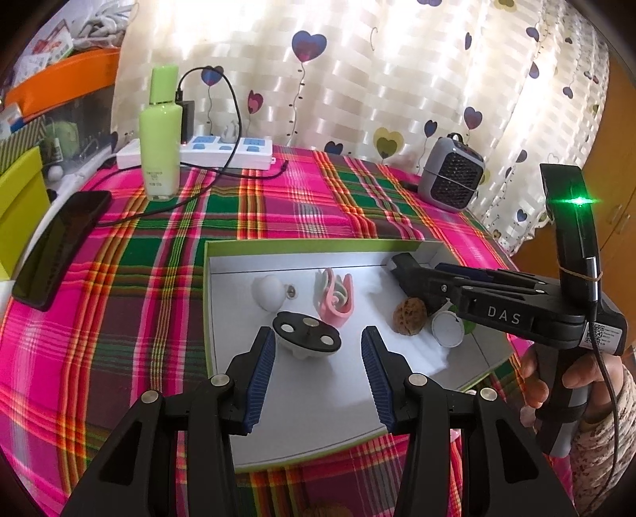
Need the farther of the point at (380, 88) and the point at (301, 433) from the camera.
A. the point at (380, 88)
B. the point at (301, 433)
A. the point at (380, 88)
I need the actual distance from the point at (198, 284) to the point at (380, 88), not the on-screen one.
A. 0.232 meters
B. 0.507 meters
B. 0.507 meters
If I drew a straight line from the point at (493, 176) to the point at (301, 433), how long would it be?
A. 0.523 meters
B. 0.803 meters
C. 0.221 meters
D. 0.340 meters
B. 0.803 meters
Say whether the point at (254, 363) is located less than 0.045 meters from the camera that shot this.
A. Yes
B. No
B. No
